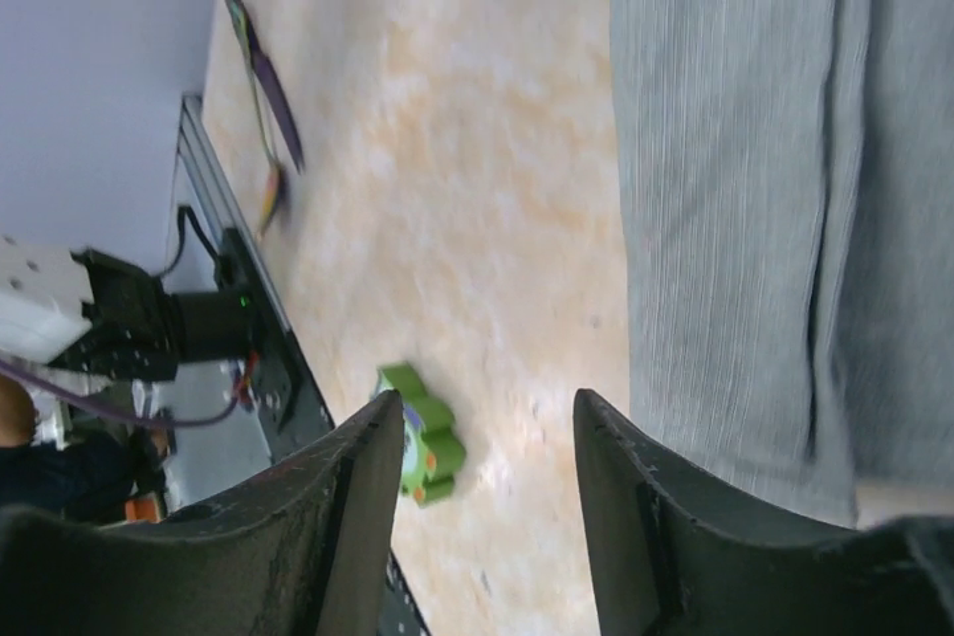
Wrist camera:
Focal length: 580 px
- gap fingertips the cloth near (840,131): 4.6 inches
